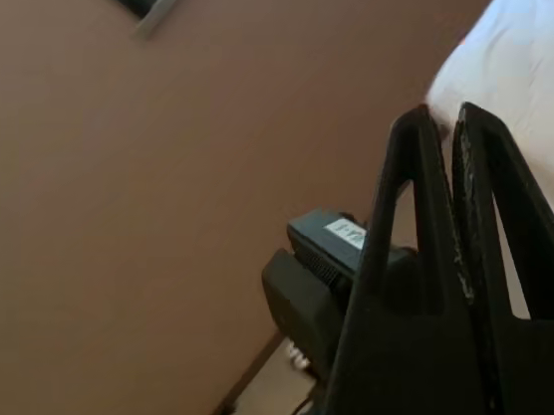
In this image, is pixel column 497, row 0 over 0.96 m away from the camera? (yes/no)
yes
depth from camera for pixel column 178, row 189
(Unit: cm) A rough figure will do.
216
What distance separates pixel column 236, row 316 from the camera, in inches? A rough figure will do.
93
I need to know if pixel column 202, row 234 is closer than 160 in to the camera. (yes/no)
yes
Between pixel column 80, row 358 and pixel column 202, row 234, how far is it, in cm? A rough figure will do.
55
